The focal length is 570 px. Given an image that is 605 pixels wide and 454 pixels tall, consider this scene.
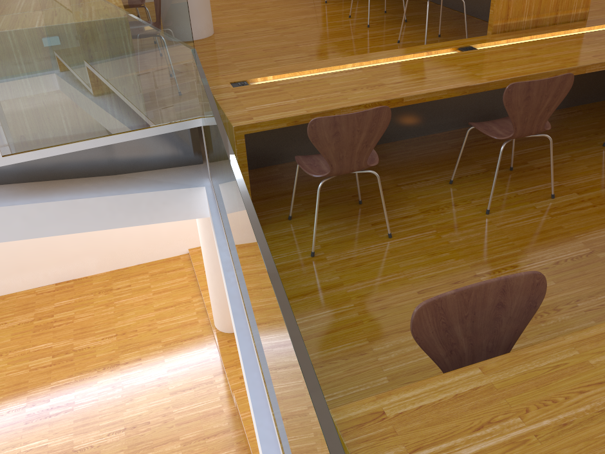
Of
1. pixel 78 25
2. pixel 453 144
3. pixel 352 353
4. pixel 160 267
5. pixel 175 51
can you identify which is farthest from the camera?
pixel 160 267

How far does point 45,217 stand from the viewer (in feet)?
10.5

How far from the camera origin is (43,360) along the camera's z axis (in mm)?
6453

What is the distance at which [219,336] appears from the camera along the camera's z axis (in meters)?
6.54

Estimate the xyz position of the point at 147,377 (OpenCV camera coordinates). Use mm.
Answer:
(-1662, 1617, 6156)

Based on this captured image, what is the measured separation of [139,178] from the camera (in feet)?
11.5

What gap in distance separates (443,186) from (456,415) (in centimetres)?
219

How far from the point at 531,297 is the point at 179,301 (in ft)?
20.2

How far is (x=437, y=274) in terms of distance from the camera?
2579 millimetres

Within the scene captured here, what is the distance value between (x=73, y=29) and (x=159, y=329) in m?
4.57

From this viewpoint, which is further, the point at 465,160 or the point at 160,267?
the point at 160,267

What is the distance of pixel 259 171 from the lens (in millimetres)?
3515

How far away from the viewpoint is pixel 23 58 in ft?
9.18

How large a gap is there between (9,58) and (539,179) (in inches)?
113

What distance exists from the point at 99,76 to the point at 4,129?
1.79ft

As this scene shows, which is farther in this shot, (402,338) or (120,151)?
(120,151)

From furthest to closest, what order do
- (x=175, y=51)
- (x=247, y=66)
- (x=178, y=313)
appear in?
1. (x=178, y=313)
2. (x=247, y=66)
3. (x=175, y=51)

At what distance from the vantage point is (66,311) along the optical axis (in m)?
7.15

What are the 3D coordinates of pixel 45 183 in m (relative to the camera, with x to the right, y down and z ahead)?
(-1.50, -0.25, 3.34)

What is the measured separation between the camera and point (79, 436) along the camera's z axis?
556cm

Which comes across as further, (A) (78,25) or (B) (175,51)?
(B) (175,51)

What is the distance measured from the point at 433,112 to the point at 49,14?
2.34m

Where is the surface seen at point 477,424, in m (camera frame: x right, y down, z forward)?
(0.36, 0.41, 1.18)
